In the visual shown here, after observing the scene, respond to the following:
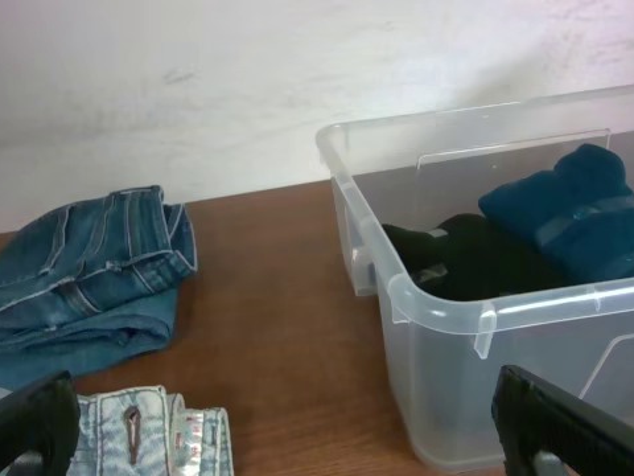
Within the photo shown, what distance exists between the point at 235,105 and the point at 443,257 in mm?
361

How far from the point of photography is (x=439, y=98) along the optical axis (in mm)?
616

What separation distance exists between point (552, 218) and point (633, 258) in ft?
0.198

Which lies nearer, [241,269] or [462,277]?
[462,277]

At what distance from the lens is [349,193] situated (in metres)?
0.278

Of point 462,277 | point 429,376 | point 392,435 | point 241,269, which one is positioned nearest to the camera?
point 429,376

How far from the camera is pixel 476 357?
190 mm

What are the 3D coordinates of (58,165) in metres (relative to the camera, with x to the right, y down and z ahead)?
(-0.345, -0.096, 0.548)

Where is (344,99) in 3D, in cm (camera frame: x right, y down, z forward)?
(3.6, -18.8, 58.7)

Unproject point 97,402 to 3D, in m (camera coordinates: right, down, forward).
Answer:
(-0.126, 0.095, 0.237)

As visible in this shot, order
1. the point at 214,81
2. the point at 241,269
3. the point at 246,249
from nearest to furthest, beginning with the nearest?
the point at 241,269 < the point at 246,249 < the point at 214,81

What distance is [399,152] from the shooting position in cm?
40.9

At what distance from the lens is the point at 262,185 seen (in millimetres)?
621

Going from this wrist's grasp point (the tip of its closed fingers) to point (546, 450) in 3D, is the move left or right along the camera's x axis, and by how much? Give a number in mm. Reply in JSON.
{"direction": "right", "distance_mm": 50}

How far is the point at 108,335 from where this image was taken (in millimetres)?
331

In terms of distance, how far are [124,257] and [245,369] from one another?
0.150 meters

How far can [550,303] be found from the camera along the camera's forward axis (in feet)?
0.562

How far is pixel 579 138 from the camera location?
43.2 centimetres

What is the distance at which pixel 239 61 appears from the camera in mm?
535

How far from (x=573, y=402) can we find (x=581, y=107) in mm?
424

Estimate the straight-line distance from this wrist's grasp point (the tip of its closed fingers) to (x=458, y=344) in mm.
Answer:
114

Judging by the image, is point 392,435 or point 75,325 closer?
point 392,435

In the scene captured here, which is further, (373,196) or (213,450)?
(373,196)

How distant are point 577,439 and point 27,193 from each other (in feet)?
2.164

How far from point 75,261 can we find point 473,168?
388 mm

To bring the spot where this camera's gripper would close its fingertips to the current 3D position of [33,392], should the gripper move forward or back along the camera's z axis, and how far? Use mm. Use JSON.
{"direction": "back", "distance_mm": 18}

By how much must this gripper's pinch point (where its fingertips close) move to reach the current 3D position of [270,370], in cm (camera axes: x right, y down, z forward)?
(-2.9, 6.7, 23.0)
